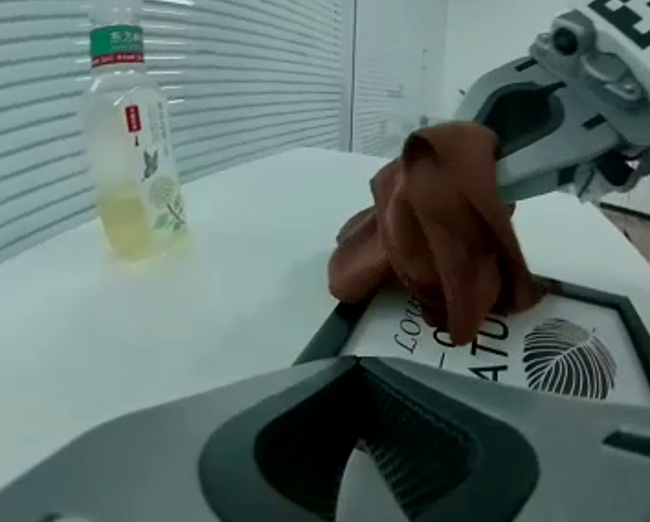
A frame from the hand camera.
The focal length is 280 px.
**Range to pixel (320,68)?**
The camera is 58.6 cm from pixel (320,68).

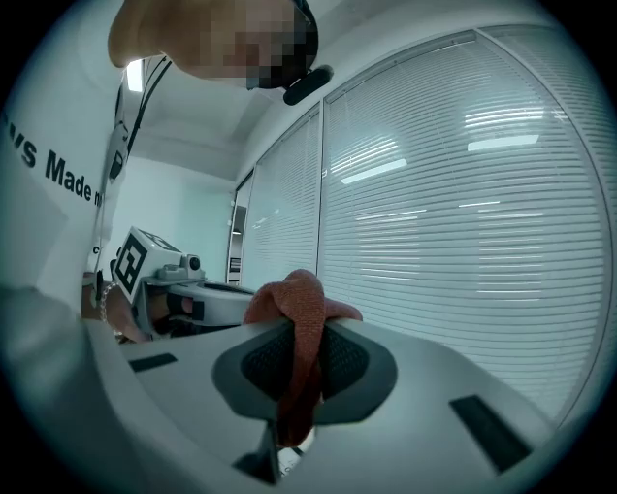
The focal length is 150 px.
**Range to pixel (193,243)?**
The camera is 176.9 cm from pixel (193,243).

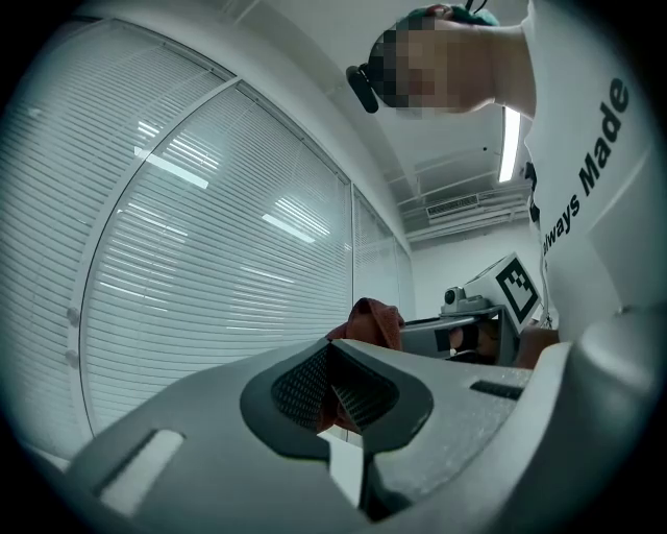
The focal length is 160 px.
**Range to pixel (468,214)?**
The camera is 218.8 cm from pixel (468,214).

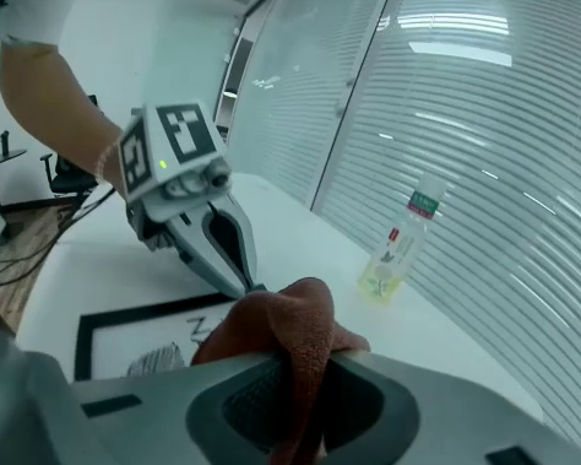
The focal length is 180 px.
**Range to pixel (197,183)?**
The camera is 17.0 cm from pixel (197,183).

